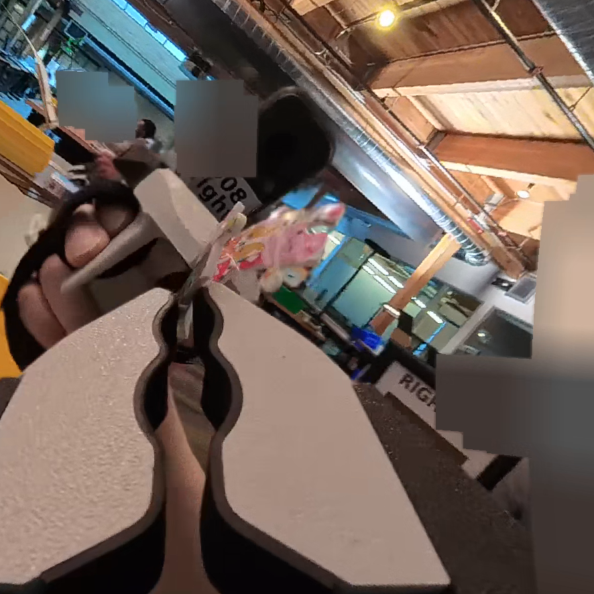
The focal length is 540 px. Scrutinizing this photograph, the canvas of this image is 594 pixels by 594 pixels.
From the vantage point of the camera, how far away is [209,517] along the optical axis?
75mm

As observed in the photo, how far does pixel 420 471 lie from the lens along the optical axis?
0.082 metres

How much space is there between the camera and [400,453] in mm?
85

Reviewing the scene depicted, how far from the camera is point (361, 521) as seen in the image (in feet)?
0.238

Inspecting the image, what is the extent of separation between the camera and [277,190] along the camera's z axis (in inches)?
11.60
